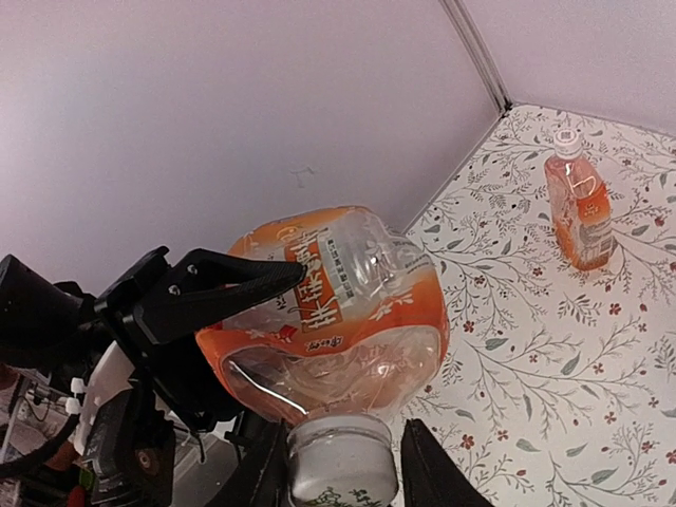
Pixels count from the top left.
Relative to the slim bottle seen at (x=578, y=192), is the gripper on the right or the left in this photo?
Left

Does going left move the gripper away from the white cap seen at (x=566, y=139)? Reply YES or NO.
YES

In which vertical direction within the image would the gripper move toward the white cap seen at (x=566, y=139)?
Up

